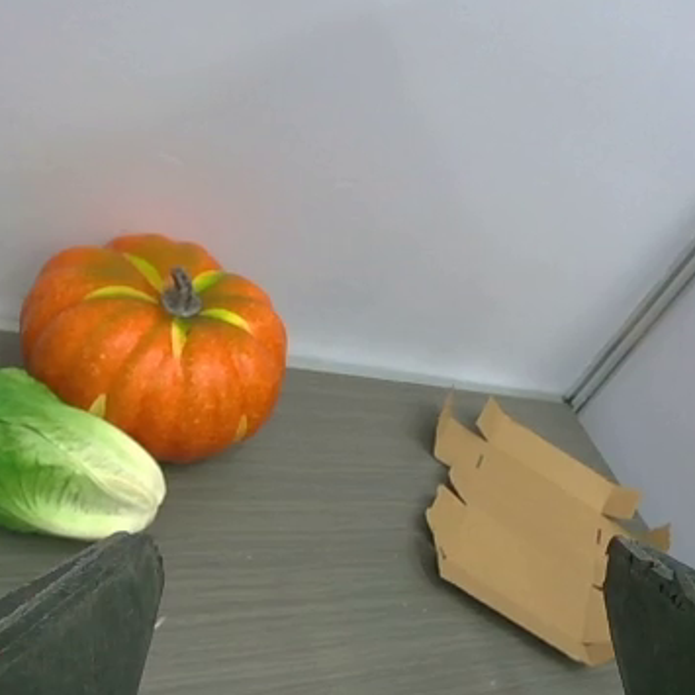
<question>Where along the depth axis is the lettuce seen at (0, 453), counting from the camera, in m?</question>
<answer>0.511 m</answer>
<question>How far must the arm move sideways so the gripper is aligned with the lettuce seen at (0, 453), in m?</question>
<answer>left by 0.260 m</answer>
